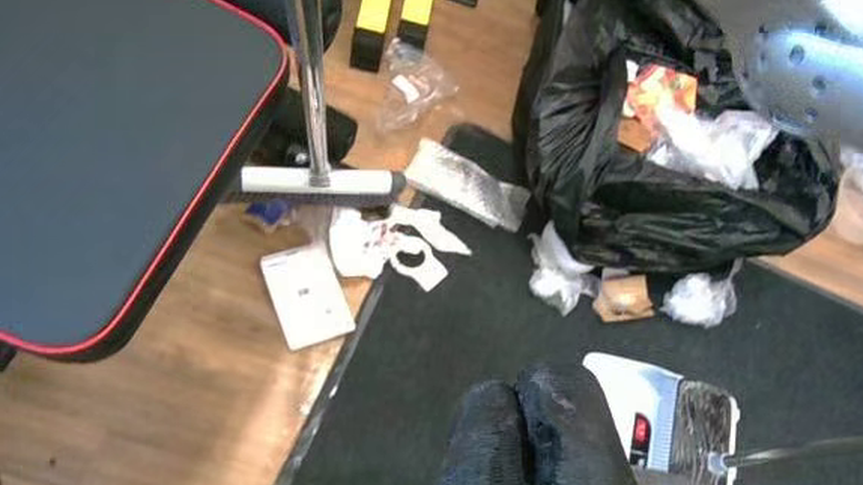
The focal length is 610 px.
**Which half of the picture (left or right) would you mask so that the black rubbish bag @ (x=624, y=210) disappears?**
right

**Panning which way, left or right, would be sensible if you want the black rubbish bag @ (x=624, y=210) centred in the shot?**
right

